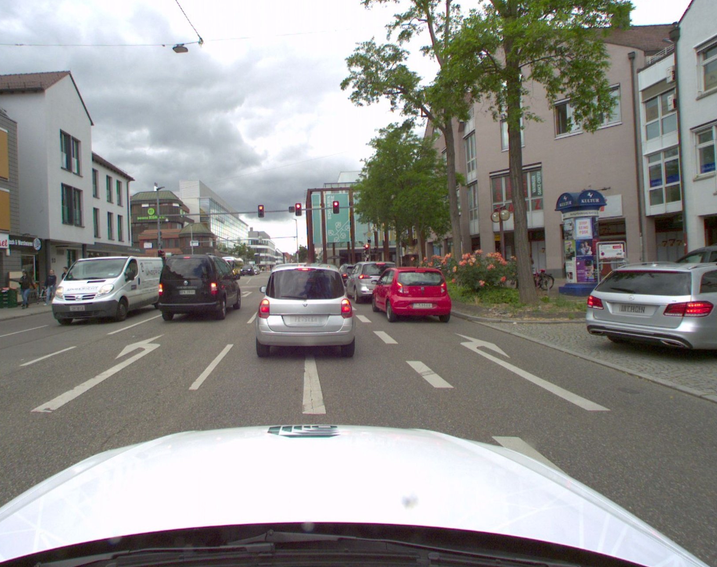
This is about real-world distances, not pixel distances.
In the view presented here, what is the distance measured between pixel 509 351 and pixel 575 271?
1227 centimetres

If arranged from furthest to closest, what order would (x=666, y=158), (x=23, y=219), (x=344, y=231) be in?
(x=344, y=231) → (x=666, y=158) → (x=23, y=219)

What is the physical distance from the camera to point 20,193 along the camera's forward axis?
2069cm

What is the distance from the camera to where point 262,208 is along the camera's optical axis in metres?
33.7

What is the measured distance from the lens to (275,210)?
34.1 m

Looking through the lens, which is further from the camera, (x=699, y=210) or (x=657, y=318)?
(x=699, y=210)

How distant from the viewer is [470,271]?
15.3 metres

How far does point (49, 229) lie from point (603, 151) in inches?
1237

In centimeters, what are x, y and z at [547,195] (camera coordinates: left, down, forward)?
(-1139, -545, 2823)

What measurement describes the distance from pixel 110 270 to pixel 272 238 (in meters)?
51.2

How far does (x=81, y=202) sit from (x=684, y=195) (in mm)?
32290

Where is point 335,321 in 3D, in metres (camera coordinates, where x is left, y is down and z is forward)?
(0.42, 0.59, 6.81)

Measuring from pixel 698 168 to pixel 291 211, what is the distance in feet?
79.1

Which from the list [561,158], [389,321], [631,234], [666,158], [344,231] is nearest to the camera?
[389,321]

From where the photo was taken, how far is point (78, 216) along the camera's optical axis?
2466 cm

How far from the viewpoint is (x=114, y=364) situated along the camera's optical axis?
614 centimetres

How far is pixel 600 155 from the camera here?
26330 mm

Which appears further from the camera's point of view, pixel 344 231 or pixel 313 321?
pixel 344 231

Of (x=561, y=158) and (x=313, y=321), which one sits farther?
(x=561, y=158)

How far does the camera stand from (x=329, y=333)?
6742 millimetres

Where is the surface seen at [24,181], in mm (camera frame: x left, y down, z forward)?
(18413, -5498, 20712)

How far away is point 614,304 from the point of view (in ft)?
25.3

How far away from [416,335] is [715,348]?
4646mm
